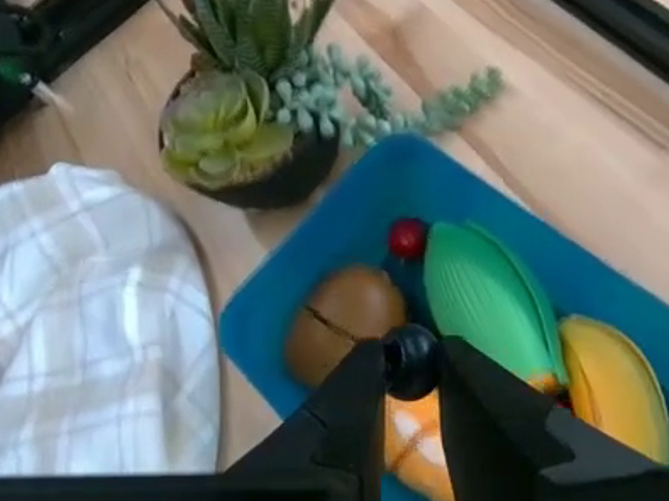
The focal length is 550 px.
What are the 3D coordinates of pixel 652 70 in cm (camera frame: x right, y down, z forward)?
(16.7, -9.4, 28.1)

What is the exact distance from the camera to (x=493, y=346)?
21.8 centimetres

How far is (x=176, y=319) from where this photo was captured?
0.321m

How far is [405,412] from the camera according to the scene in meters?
0.232

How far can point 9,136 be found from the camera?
0.473 metres

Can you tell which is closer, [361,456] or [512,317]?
[361,456]

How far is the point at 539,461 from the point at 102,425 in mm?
283

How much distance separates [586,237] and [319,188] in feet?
0.500

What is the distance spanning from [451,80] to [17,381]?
12.28 inches

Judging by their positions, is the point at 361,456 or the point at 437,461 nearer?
the point at 361,456

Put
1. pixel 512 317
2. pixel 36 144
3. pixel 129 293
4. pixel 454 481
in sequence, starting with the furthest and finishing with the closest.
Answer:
pixel 36 144, pixel 129 293, pixel 512 317, pixel 454 481

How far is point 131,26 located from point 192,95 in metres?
0.226

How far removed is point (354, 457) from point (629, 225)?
0.244 meters

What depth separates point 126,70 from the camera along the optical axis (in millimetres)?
448

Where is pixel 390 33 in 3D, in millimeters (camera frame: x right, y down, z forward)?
(37, -141, 359)

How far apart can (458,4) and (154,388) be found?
0.953ft

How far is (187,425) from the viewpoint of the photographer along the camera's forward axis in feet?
0.954

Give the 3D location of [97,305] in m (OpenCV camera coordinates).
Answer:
(-0.137, 0.032, 0.327)

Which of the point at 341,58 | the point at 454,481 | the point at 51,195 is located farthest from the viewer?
the point at 51,195

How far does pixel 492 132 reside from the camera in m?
0.305

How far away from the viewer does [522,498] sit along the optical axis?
6.0 cm

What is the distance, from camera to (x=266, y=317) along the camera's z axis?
0.853 feet

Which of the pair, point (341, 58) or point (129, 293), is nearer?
point (341, 58)
